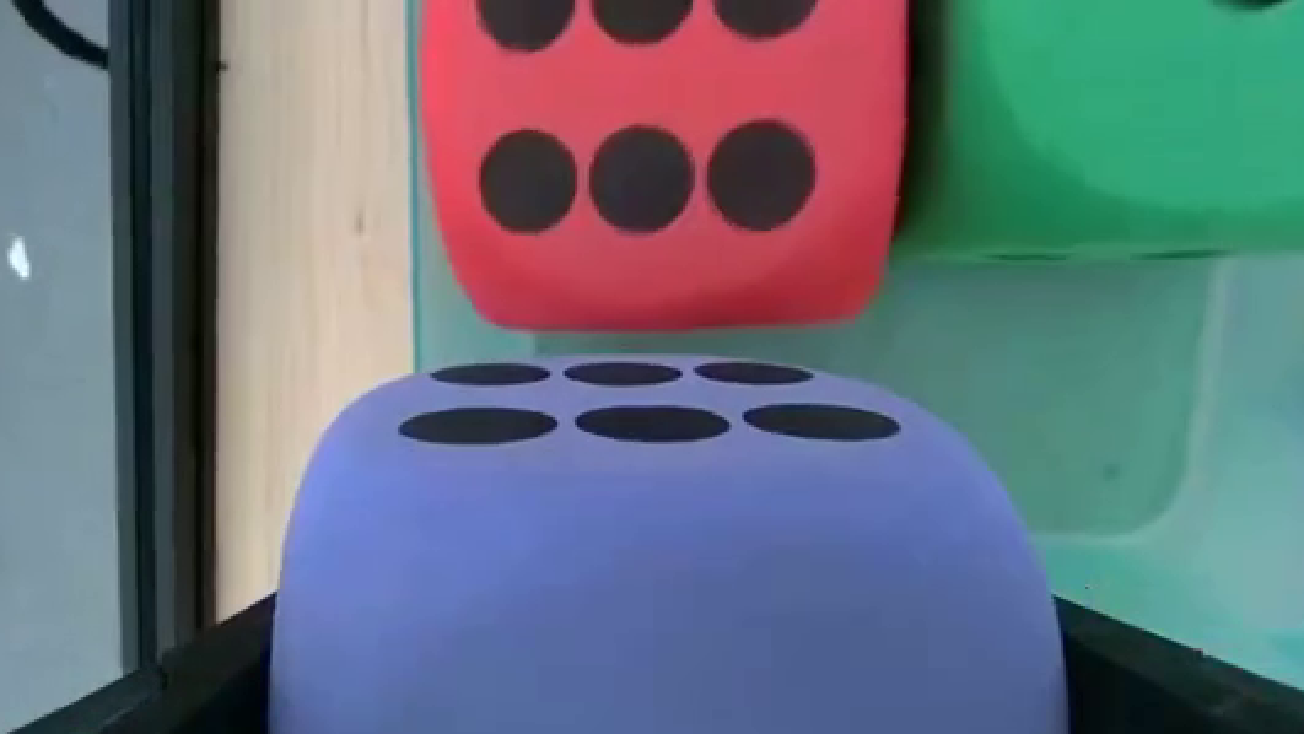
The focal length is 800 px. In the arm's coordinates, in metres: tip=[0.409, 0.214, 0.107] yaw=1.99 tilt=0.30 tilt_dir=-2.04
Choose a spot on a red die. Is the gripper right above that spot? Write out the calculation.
Red die: at (649, 158)
Spot straight below the gripper: (654, 588)
Error right in the image ≈ -0.002 m
Error up in the image ≈ 0.061 m
Image right, in the arm's axes = (cos(yaw), sin(yaw)) = (cos(1.99), sin(1.99)) = (-0.407, 0.913)
Image up, in the arm's axes = (-sin(yaw), cos(yaw)) = (-0.913, -0.407)
Move = error right × image right + error up × image up = -0.002 × (-0.407, 0.913) + 0.061 × (-0.913, -0.407) = (-0.055, -0.027) m
Target = tip + move = (0.409, 0.214) + (-0.055, -0.027) = (0.354, 0.187) m
Length of the move = √((-0.055)² + (-0.027)²) = 0.061 m
Lined up (within 0.02 m)? 0.061 ≥ 0.02, so no
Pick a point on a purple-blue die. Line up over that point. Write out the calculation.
Purple-blue die: at (661, 617)
Spot straight below the gripper: (654, 588)
Error right in the image ≈ 0.006 m
Error up in the image ≈ 0.011 m (measured in the arm's xy plane; from this camera angle, the point appears below the landing spot)
Image right, in the arm's axes = (cos(yaw), sin(yaw)) = (cos(1.99), sin(1.99)) = (-0.407, 0.913)
Image up, in the arm's axes = (-sin(yaw), cos(yaw)) = (-0.913, -0.407)
Move = error right × image right + error up × image up = 0.006 × (-0.407, 0.913) + 0.011 × (-0.913, -0.407) = (-0.012, 0.001) m
Target = tip + move = (0.409, 0.214) + (-0.012, 0.001) = (0.397, 0.215) m
Length of the move = √((-0.012)² + 0.001²) = 0.012 m
Lined up before the move (within 0.02 m)? 0.012 < 0.02, so yes
